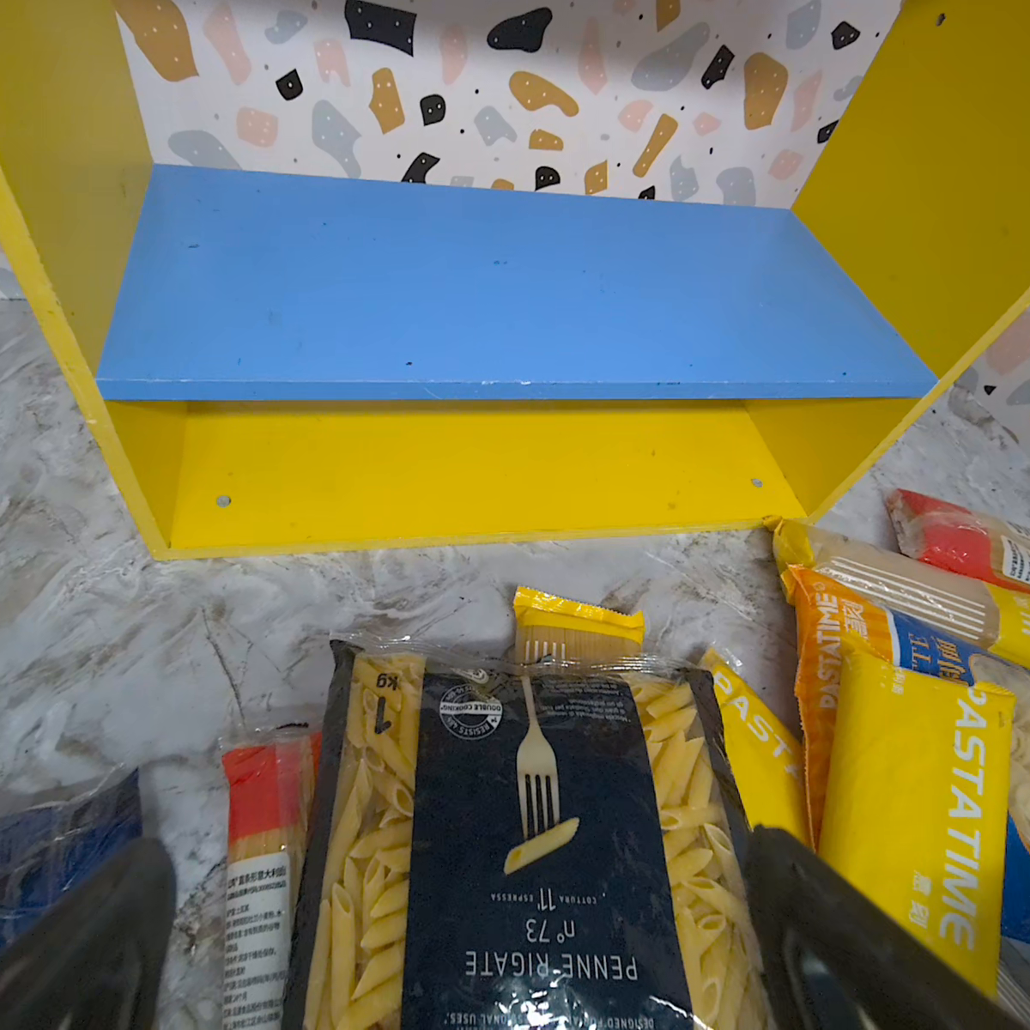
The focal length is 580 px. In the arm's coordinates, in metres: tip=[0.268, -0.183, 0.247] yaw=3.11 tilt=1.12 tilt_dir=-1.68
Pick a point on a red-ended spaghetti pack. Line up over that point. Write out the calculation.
Red-ended spaghetti pack: pixel (263, 803)
Spot straight below the gripper: (392, 955)
Error right in the image: about -0.060 m
Error up in the image: about 0.056 m
Image right, in the arm's axes = (cos(yaw), sin(yaw)) = (cos(3.11), sin(3.11)) = (-1.000, 0.032)
Image up, in the arm's axes = (-sin(yaw), cos(yaw)) = (-0.032, -1.000)
Move = error right * image right + error up * image up = -0.060 * (-1.000, 0.032) + 0.056 * (-0.032, -1.000) = (0.058, -0.058) m
New position = tip + move = (0.268, -0.183) + (0.058, -0.058) = (0.326, -0.241) m
Distance to move = sqrt(0.058^2 + (-0.058)^2) = 0.082 m
Lined up before moving (within 0.02 m)? 0.082 >= 0.02, so no
